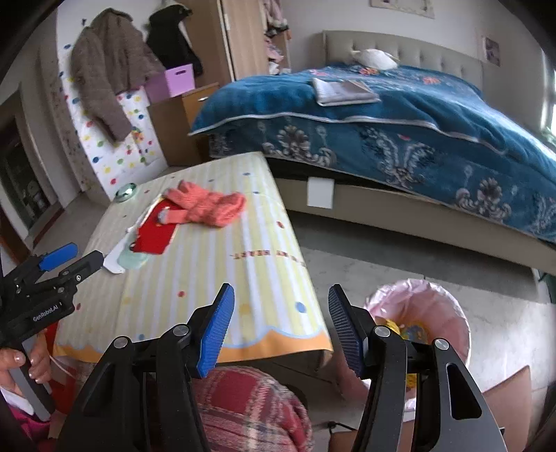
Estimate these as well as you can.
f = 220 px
Work out which of the white foam block at pixel x=319, y=188 and the blue blanket at pixel x=431, y=138 is closer to the camera.
Answer:
the blue blanket
Set the gripper width for the white foam block at pixel x=319, y=188: how wide is it? In mm, please.
Answer:
82 millimetres
What distance separates the white foam block at pixel x=319, y=188 from the blue blanket at pixel x=431, y=138? In mm, please.
Answer:
368 millimetres
